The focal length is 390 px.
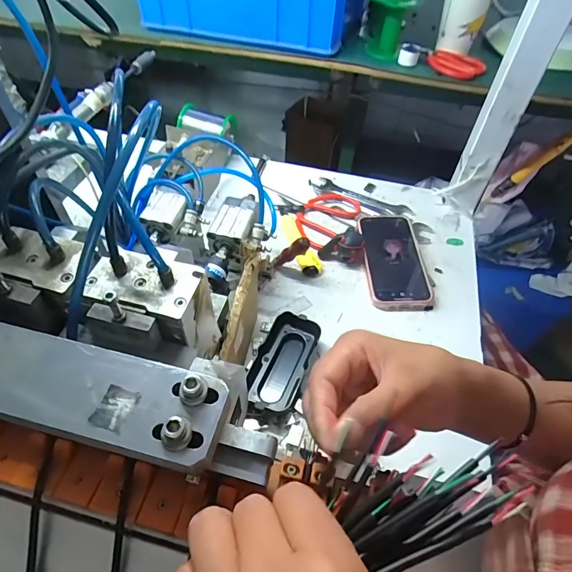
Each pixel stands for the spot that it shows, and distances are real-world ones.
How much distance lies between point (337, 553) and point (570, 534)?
0.610 ft

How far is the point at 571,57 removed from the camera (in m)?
0.592

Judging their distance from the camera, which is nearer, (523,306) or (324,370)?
(324,370)

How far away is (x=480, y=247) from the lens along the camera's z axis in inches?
36.68

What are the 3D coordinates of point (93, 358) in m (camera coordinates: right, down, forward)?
(-0.093, 0.035, 0.189)

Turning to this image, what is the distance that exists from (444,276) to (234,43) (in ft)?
1.521

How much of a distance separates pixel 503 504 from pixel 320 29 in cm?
61.7

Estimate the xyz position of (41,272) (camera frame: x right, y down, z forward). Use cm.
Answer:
(-15.6, -0.9, 25.1)

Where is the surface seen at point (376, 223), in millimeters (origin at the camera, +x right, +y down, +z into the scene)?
(125, -86, 544)

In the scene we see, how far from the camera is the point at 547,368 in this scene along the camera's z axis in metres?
1.038

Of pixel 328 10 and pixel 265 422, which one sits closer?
pixel 265 422

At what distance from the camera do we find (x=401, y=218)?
55.1 cm

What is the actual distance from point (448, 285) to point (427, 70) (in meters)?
0.317

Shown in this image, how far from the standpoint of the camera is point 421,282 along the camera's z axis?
485mm

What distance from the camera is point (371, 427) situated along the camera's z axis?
0.658 ft

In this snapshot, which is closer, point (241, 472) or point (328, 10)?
point (241, 472)

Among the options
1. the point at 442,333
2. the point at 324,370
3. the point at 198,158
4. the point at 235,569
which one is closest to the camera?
the point at 235,569

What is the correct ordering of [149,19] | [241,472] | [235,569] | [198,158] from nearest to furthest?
[235,569]
[241,472]
[198,158]
[149,19]

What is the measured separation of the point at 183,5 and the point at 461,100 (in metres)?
0.449

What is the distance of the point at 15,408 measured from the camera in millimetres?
174

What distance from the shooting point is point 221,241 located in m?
0.401

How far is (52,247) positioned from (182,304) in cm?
9.2

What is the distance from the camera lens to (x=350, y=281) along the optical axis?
494 millimetres
